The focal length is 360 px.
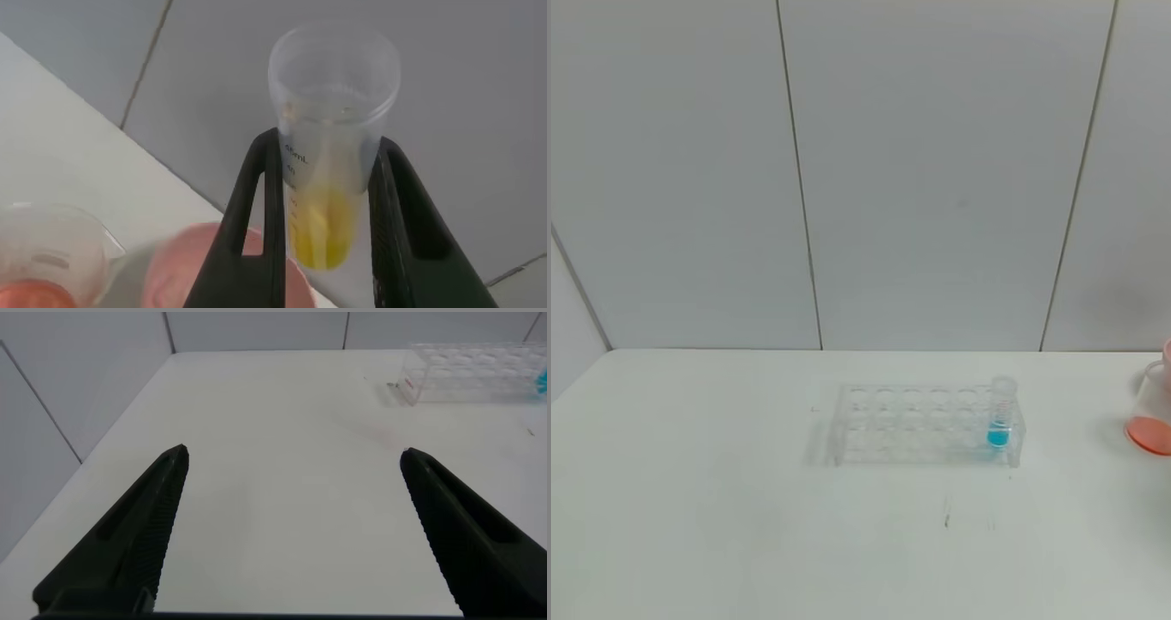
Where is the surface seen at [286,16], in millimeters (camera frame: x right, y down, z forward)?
(11, -112, 294)

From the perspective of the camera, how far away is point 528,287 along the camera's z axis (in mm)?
318

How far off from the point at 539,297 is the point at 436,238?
33.7 cm

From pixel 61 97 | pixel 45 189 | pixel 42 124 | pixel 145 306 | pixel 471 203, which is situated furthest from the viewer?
pixel 61 97

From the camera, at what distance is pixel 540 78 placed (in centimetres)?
24.4

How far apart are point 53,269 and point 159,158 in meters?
0.166

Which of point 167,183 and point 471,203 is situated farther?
point 167,183

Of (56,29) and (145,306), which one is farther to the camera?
(56,29)

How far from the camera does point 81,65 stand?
1.340ft

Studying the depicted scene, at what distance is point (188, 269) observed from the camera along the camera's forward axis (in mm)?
321

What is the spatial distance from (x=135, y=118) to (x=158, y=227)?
0.126m

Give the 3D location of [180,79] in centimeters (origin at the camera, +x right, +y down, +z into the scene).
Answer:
(-9.1, -7.4, 36.3)

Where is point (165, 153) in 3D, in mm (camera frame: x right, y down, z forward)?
(-123, 0, 419)

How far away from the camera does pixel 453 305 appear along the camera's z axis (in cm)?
6.7

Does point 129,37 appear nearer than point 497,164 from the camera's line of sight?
No

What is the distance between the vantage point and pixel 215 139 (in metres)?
0.380

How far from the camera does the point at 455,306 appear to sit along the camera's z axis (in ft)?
0.218

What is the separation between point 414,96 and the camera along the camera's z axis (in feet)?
0.927

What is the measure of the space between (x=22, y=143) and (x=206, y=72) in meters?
0.191

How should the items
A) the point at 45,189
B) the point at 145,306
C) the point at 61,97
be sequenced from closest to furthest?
the point at 145,306 < the point at 45,189 < the point at 61,97

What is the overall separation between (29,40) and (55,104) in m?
0.084

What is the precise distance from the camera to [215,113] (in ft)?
1.198

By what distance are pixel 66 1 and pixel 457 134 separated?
1.305 feet
